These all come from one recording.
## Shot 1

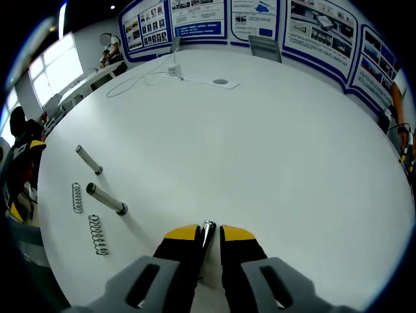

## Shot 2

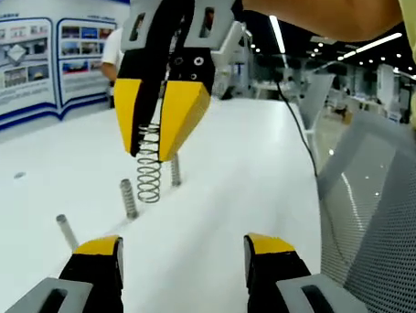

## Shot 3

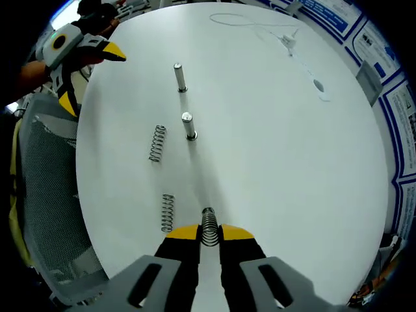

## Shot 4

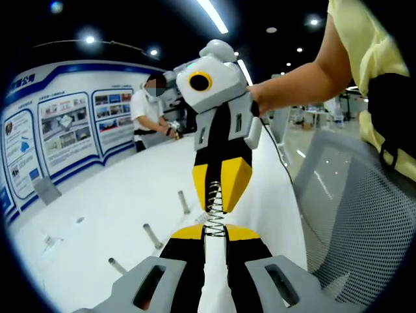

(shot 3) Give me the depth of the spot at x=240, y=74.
8.6 inches
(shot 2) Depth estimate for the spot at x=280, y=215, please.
10.0 inches
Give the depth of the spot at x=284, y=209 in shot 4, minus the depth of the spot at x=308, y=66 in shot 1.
-32.0 inches
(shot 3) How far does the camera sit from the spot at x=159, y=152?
7.3 inches
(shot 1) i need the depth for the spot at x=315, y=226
4.4 inches
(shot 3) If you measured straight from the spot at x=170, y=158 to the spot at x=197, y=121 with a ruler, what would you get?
2.6 inches
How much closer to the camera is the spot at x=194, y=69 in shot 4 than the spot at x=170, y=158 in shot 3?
2.4 inches
